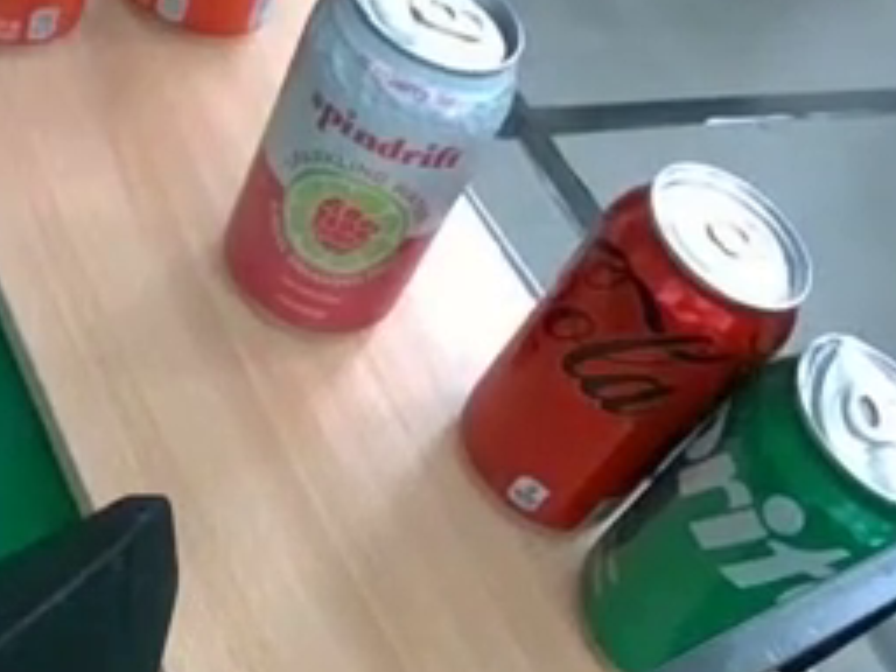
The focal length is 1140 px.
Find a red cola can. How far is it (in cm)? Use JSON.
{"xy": [659, 320], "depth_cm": 31.5}
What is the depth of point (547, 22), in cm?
231.1
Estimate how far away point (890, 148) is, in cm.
261.0
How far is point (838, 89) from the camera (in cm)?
268.0
